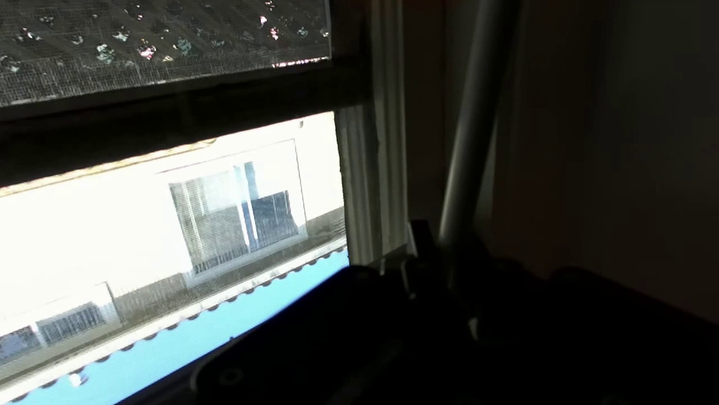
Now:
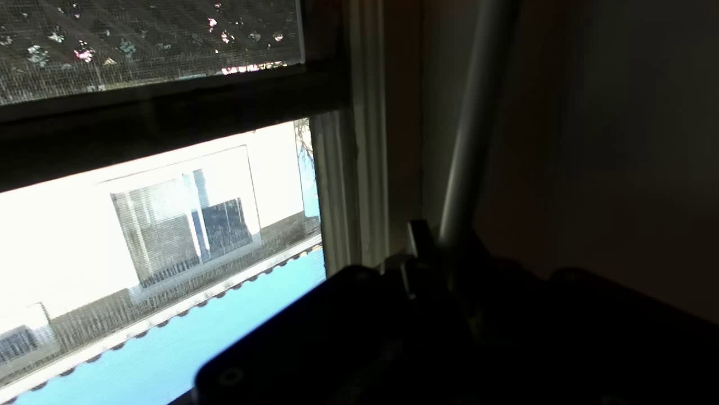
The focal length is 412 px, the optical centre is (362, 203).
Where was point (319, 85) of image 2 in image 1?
[341, 81]
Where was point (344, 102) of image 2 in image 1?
[365, 97]
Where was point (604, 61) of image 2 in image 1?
[640, 53]
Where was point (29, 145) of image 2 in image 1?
[71, 135]
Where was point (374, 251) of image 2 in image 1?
[393, 246]
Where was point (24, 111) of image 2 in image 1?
[68, 104]
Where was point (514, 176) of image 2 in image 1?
[540, 173]
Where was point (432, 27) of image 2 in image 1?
[455, 21]
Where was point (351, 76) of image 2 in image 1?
[373, 71]
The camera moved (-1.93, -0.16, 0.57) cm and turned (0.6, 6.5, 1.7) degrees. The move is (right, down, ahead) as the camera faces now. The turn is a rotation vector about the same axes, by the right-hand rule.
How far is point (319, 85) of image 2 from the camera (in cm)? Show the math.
Match in image 1: (341, 81)
Lens distortion: small
Without the rotation = (341, 81) rotated by (-0.6, -6.5, -1.7) degrees = (290, 86)
Disparity in x = 290 − 319 = -29 px
Pixels from centre = 290 − 362 = -72 px
Depth = (focal length × move right − pixels from centre × move ahead) / disparity = (412 × (-1.93) − (-72) × 0.57) / (-29) = (-795.16 − (-41.04)) / (-29) = -754.12 / (-29) = 26.0 cm
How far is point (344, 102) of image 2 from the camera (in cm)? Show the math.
Match in image 1: (365, 97)
Lens distortion: small
Without the rotation = (365, 97) rotated by (-0.6, -6.5, -1.7) degrees = (315, 102)
Disparity in x = 315 − 344 = -29 px
Pixels from centre = 315 − 362 = -47 px
Depth = (focal length × move right − pixels from centre × move ahead) / disparity = (412 × (-1.93) − (-47) × 0.57) / (-29) = (-795.16 − (-26.79)) / (-29) = -768.37 / (-29) = 26.5 cm
